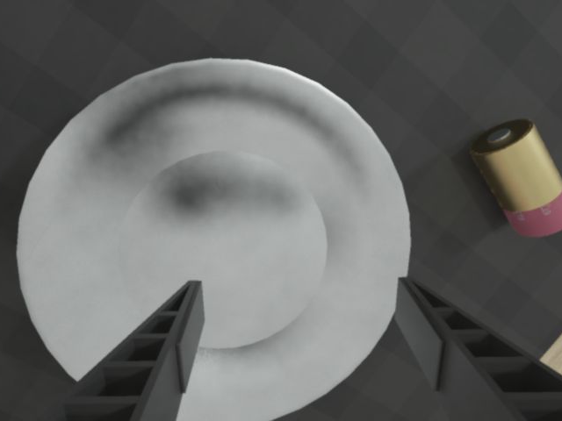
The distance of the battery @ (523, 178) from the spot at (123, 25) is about 22.1cm.
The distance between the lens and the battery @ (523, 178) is 21.6cm.
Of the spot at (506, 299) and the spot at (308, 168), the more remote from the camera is the spot at (506, 299).
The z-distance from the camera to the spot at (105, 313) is 21.0cm.
